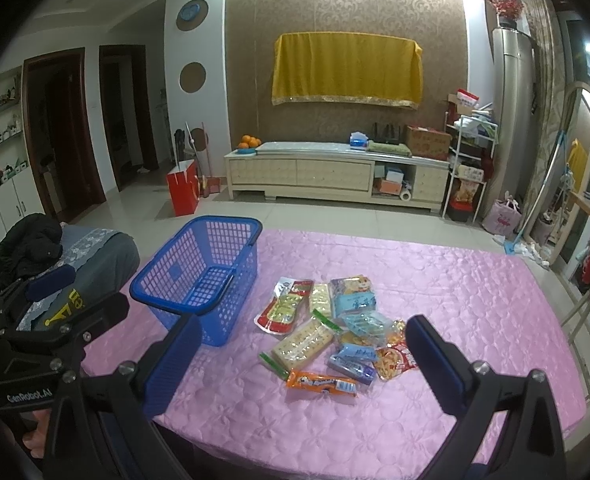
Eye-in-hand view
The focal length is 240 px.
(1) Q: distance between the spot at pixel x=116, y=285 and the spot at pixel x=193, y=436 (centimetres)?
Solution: Around 66.3 centimetres
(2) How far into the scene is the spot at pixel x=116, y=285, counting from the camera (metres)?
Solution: Around 0.676 metres
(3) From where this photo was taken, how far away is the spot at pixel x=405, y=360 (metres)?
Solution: Around 0.334 metres
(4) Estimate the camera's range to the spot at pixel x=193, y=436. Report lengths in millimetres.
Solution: Around 239 millimetres
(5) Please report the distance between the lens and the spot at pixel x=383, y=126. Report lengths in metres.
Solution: Around 1.672 metres
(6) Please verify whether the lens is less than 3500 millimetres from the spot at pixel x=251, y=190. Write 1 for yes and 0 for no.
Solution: 1
